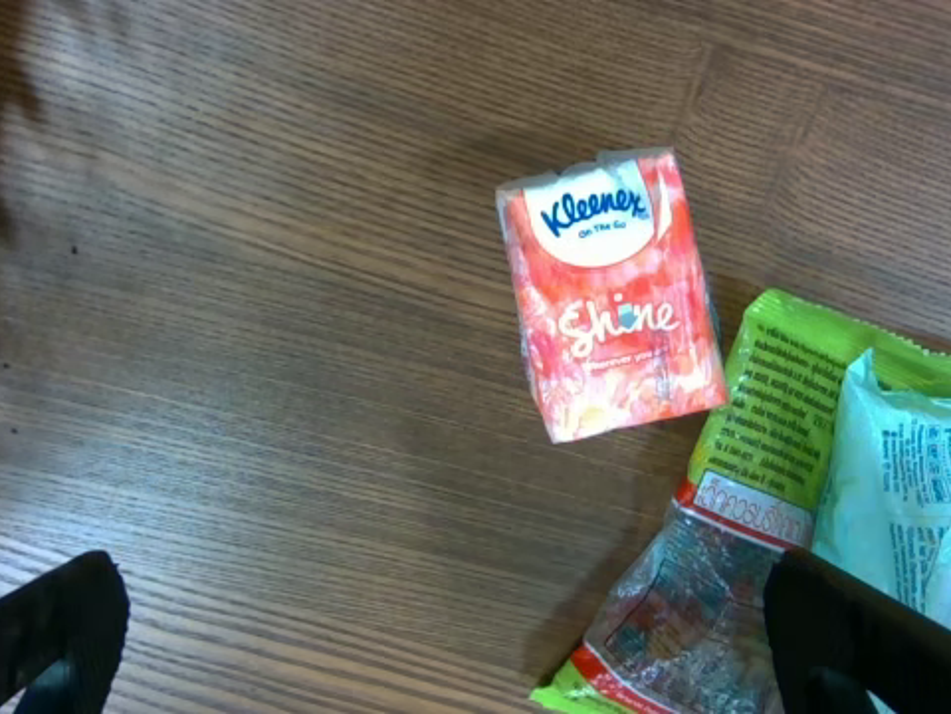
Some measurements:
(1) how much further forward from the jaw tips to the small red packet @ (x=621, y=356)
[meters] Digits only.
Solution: 0.091
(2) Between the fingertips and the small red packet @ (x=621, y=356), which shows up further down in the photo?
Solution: the fingertips
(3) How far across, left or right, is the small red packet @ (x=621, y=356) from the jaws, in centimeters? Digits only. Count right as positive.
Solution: 4.8
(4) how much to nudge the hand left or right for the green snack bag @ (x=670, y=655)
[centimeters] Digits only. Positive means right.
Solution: 7.5
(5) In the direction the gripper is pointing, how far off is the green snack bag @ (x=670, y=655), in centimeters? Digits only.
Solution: 7.8
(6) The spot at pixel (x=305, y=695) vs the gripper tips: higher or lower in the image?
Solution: lower
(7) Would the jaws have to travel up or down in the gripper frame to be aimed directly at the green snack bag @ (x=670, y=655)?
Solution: down
